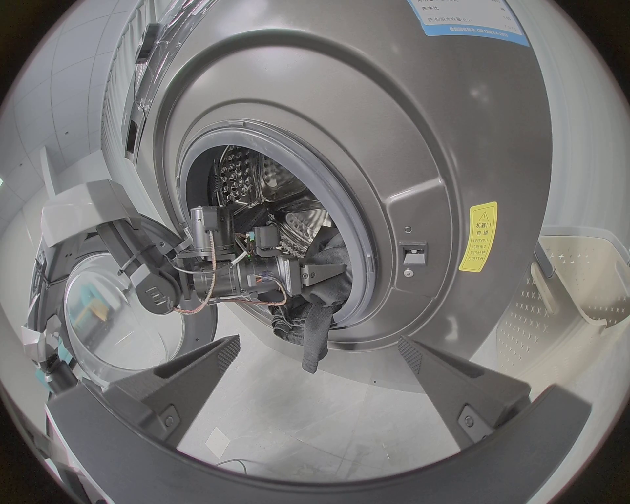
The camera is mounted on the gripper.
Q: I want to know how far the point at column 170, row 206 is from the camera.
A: 269 mm.
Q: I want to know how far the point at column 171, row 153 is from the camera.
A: 177 mm.
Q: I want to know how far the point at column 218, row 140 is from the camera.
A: 131 mm.
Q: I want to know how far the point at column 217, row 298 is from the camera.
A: 199 mm.
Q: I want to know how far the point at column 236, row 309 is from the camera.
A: 442 mm.
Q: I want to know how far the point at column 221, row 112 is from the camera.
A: 115 mm.
